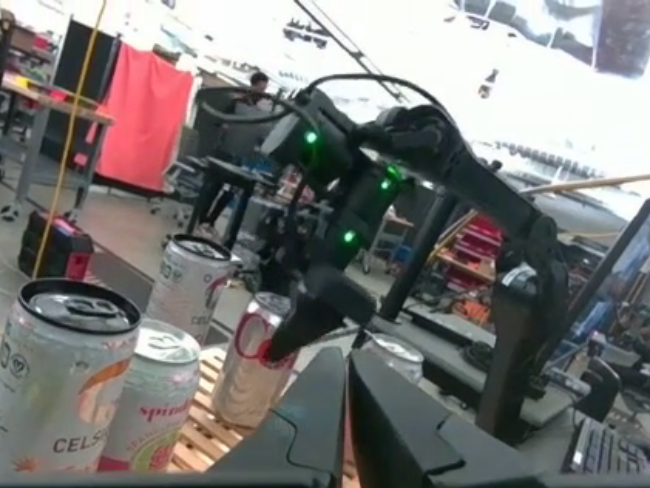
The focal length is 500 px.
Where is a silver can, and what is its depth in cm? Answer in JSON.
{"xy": [253, 379], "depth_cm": 44.8}
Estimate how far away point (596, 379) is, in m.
1.590
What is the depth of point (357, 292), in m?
0.410
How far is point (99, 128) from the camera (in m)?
4.350
